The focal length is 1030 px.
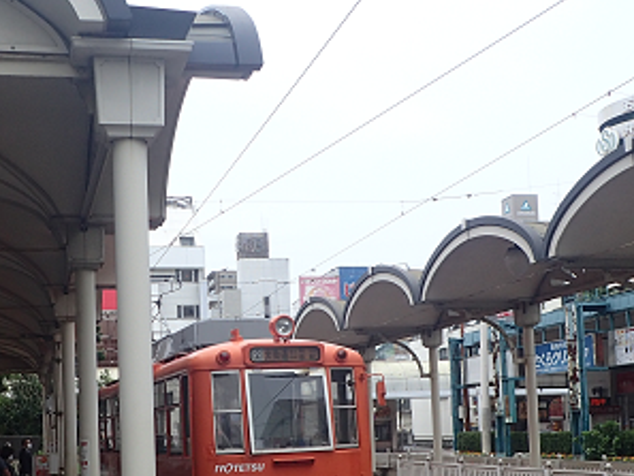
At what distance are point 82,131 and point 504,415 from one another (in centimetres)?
3218

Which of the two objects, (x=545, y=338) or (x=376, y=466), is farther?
(x=545, y=338)

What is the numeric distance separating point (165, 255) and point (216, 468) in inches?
2552

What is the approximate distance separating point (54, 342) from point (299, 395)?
9.70m

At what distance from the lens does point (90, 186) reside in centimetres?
898

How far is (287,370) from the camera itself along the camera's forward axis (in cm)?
1191

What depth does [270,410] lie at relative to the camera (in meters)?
11.7

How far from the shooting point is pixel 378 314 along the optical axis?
70.9 feet

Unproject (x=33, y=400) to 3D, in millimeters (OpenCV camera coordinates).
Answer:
(-11223, 6387, 39493)

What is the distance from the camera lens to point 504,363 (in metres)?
40.4

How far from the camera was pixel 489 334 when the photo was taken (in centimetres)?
4329

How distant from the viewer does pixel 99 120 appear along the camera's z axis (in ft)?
19.5

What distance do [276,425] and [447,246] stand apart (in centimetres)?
584

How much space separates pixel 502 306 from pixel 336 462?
7744 mm

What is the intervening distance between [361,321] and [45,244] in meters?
11.3

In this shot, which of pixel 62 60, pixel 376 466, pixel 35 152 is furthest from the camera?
pixel 376 466

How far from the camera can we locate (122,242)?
19.2ft

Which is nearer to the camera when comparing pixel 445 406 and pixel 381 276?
pixel 381 276

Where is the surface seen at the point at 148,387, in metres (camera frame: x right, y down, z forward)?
(-0.95, 0.84, 5.68)

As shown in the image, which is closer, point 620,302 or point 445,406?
point 620,302

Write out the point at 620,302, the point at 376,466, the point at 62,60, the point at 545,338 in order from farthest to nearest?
the point at 545,338, the point at 620,302, the point at 376,466, the point at 62,60

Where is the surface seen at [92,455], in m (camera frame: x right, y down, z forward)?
(-2.40, 2.32, 10.67)

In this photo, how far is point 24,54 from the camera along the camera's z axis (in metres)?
6.00
